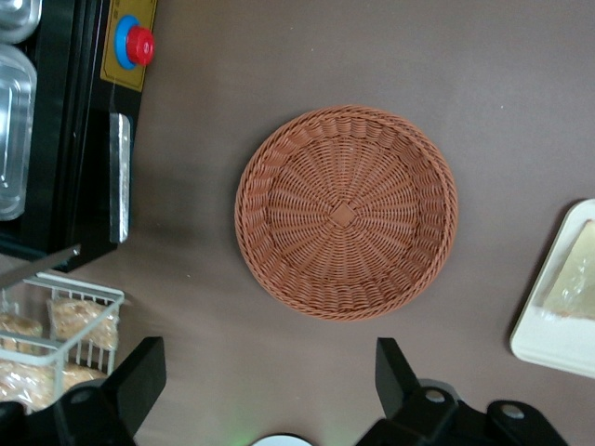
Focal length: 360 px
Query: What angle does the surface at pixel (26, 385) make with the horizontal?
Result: Approx. 5°
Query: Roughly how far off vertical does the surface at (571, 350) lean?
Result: Approx. 89°
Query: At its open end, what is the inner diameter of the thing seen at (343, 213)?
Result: Approx. 0.277 metres
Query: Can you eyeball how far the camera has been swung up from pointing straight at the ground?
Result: Approx. 14°
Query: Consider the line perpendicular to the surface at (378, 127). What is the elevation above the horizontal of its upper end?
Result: Approx. 30°
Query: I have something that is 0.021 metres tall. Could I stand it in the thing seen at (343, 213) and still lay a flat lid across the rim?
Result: Yep
